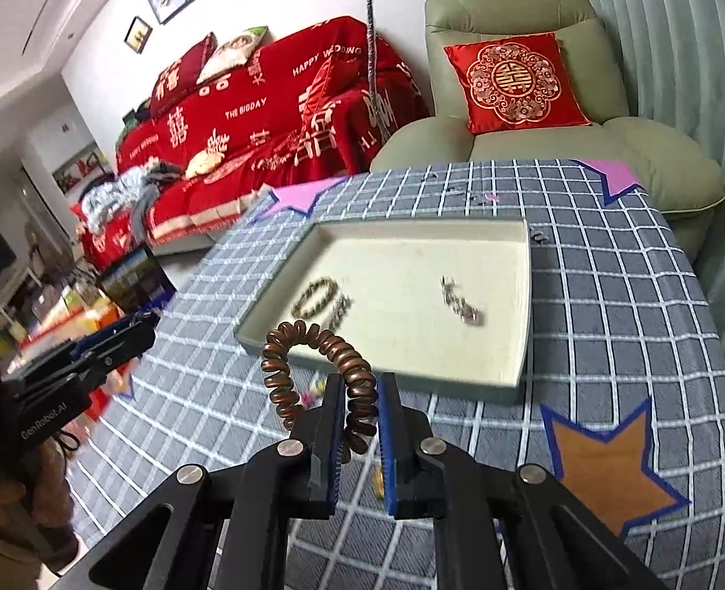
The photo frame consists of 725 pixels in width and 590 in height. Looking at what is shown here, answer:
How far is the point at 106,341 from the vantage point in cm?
15.3

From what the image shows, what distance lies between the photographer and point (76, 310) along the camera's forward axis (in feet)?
1.868

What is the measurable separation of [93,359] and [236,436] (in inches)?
7.27

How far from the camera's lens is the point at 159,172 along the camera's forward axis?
66.04 inches

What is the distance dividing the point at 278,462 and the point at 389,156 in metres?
0.833

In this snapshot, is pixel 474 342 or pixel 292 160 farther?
pixel 292 160

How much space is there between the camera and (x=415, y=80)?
55.63 inches

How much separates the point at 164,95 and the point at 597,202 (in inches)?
94.19

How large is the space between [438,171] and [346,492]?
0.509 metres

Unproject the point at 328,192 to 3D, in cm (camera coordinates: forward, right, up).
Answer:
(61.3, -6.6, 19.9)

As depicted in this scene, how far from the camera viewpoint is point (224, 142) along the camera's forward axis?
169.5 cm

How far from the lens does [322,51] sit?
1.279 m

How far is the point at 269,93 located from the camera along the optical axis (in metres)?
1.479

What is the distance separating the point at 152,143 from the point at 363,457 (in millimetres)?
2673

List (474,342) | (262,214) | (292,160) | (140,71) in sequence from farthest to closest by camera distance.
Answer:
(140,71)
(292,160)
(262,214)
(474,342)

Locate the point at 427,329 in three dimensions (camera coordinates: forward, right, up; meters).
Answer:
(0.309, 0.062, -0.033)

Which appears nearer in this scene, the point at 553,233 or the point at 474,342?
the point at 474,342

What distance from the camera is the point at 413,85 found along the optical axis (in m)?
1.346

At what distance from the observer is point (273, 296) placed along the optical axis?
0.394m

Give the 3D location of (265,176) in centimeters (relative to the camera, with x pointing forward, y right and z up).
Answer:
(116.9, -37.0, 45.6)

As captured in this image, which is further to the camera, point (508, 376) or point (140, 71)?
point (140, 71)

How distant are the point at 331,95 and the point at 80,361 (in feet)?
3.962

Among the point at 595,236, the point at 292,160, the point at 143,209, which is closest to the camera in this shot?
the point at 595,236
